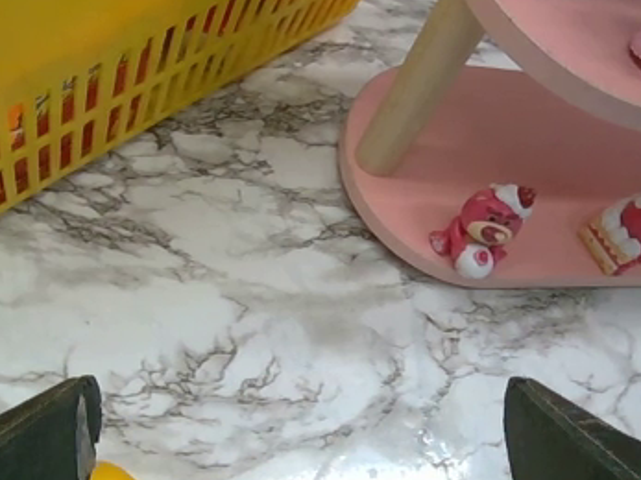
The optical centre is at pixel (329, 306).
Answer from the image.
The camera defines the axes x right, y down, z forward. What's the position of the red toy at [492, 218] relative to it in cm?
(9.5, -5.1, 42.6)
